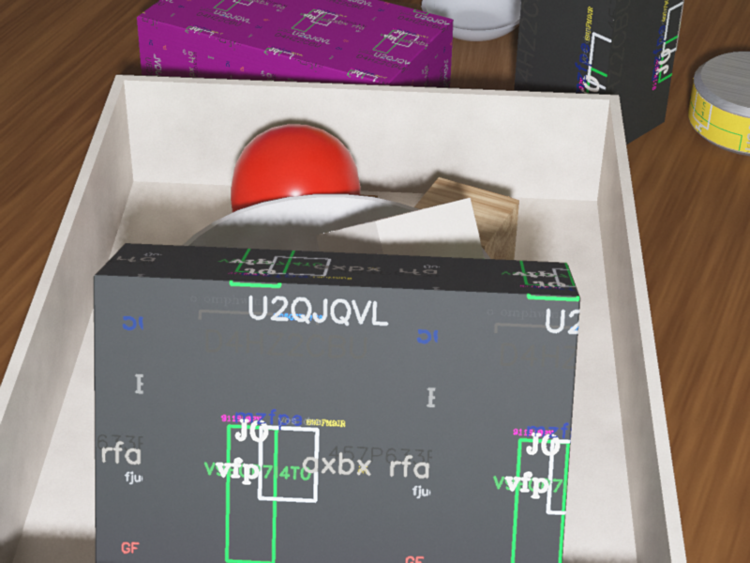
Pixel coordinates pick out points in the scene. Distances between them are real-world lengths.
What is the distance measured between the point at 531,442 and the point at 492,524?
0.127ft

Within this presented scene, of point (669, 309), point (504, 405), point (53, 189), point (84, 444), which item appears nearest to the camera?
point (504, 405)

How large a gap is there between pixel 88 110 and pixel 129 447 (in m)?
0.45

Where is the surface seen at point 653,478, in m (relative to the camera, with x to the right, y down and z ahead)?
(0.123, 0.086, 0.677)

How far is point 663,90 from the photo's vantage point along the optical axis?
3.319 ft

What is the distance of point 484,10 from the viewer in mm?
1147

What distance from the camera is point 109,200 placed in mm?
891

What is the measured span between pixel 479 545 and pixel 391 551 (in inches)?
1.44

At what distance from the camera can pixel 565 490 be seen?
631mm

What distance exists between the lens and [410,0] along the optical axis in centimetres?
116.8

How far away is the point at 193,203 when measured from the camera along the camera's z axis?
0.94m

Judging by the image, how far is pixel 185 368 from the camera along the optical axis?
625 mm

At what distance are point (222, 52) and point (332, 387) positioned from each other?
0.42 meters

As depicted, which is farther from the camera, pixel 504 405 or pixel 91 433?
pixel 91 433

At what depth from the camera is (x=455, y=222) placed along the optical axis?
0.76m

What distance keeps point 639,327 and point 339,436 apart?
0.608 feet

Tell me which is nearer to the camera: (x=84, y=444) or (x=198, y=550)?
(x=198, y=550)

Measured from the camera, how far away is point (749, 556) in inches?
28.53

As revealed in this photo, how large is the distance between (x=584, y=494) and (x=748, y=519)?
7.9 cm

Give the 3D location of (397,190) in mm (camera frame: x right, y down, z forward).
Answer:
(14, -57, 956)

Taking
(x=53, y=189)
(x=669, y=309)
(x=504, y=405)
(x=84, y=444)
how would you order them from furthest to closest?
(x=53, y=189)
(x=669, y=309)
(x=84, y=444)
(x=504, y=405)

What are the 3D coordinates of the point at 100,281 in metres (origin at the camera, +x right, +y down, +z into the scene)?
(-0.110, 0.000, 0.619)
